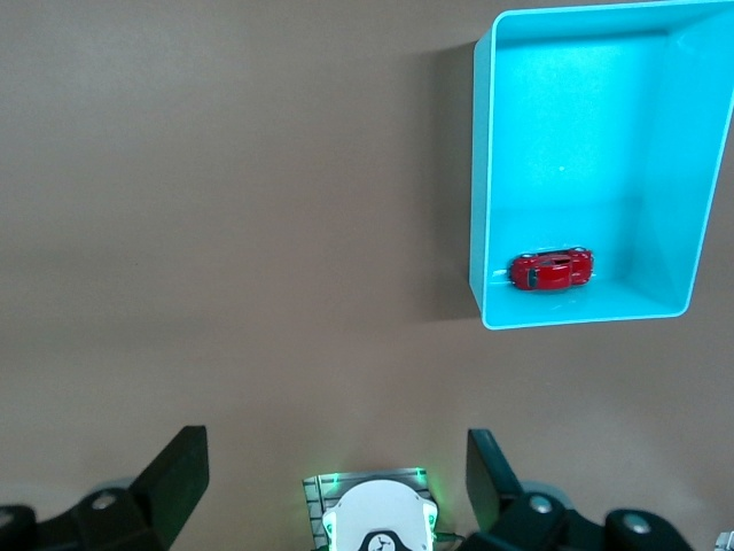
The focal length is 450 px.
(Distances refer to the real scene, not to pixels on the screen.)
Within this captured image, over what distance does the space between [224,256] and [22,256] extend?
0.860 feet

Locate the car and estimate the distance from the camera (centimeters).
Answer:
[551, 270], 55.8 centimeters

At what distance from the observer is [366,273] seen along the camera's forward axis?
58.9 centimetres

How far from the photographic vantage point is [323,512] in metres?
0.755

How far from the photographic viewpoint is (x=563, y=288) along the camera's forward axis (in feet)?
1.884

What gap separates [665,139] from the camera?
0.514 metres

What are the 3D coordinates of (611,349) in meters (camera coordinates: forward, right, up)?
(0.647, 0.355, -0.106)

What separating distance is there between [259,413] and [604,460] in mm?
564

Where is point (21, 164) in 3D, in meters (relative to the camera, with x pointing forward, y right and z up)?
(0.533, -0.423, 0.136)

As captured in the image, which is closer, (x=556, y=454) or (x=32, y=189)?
(x=32, y=189)

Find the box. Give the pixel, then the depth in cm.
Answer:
[487, 172], 45.2 cm

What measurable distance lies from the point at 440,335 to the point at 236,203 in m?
0.327

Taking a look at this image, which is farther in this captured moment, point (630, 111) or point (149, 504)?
point (630, 111)

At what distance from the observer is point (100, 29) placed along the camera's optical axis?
48.7 cm

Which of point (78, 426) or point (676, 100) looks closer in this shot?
point (676, 100)

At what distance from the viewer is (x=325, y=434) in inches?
27.09

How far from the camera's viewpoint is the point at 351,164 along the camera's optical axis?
1.784ft

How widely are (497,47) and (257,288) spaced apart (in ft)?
1.360

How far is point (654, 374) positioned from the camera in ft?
2.180
